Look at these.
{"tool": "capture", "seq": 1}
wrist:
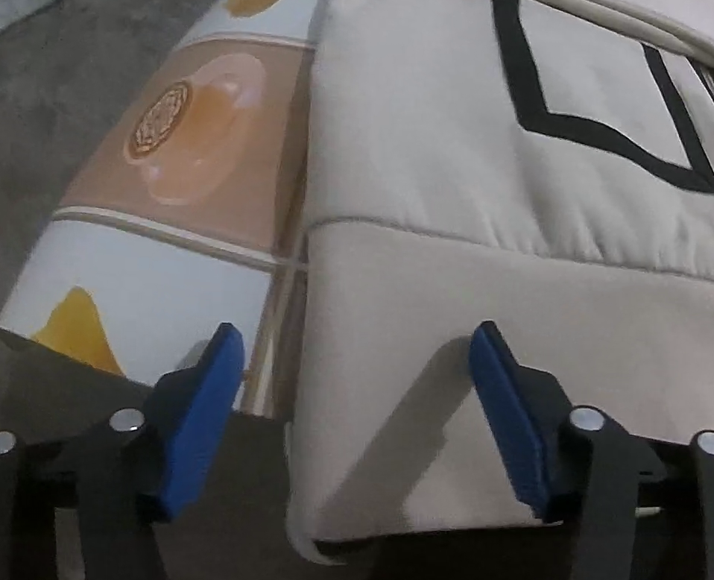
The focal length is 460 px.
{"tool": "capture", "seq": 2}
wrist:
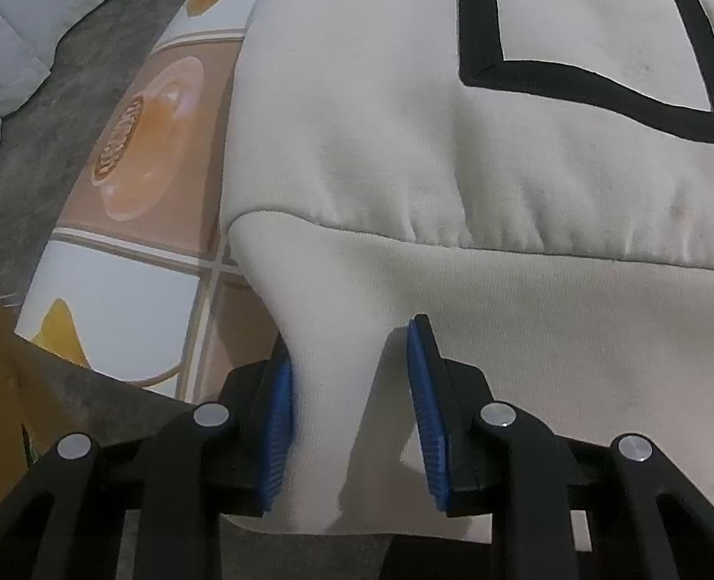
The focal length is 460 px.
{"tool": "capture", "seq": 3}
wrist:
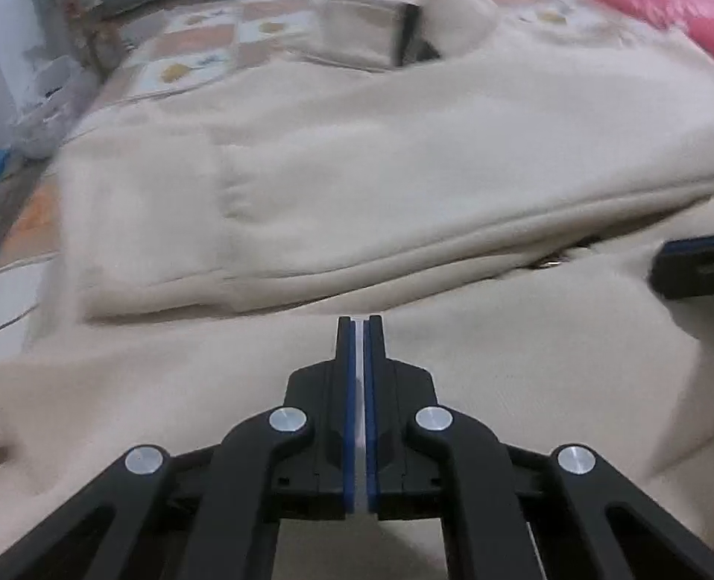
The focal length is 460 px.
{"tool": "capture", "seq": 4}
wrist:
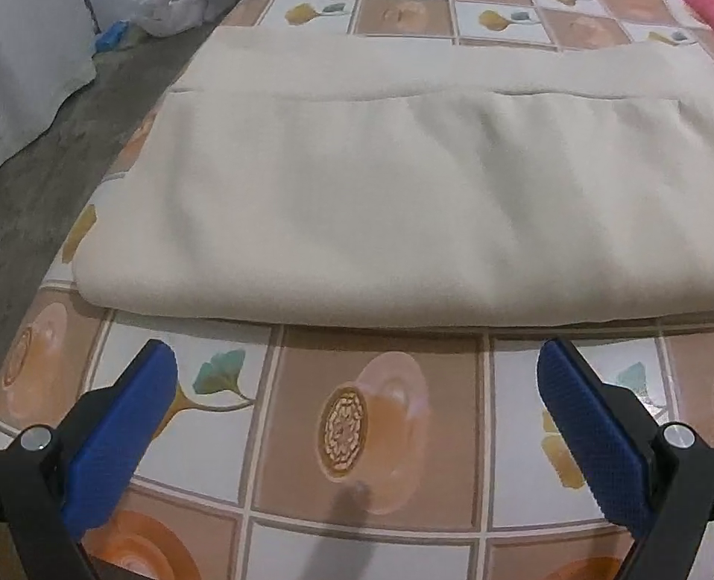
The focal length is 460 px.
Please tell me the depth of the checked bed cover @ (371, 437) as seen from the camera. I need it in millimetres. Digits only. 196
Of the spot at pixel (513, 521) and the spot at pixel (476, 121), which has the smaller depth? spot at pixel (513, 521)
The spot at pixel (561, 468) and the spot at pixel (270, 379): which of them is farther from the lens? spot at pixel (270, 379)
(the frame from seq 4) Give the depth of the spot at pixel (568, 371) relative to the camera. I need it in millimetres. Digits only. 99
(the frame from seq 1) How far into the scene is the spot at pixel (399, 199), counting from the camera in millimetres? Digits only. 138
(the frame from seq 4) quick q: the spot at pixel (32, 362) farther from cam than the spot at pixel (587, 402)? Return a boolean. true
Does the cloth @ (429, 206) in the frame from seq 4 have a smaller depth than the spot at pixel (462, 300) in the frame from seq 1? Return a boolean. false
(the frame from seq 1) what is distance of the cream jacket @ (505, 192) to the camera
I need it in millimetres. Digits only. 145
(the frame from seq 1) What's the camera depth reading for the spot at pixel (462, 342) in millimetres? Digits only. 127
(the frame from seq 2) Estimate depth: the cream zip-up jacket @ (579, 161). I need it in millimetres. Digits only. 122
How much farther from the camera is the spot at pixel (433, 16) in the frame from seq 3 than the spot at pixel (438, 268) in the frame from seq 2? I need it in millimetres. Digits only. 172
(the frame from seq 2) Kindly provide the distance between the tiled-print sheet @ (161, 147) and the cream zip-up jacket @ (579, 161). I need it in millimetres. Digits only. 148
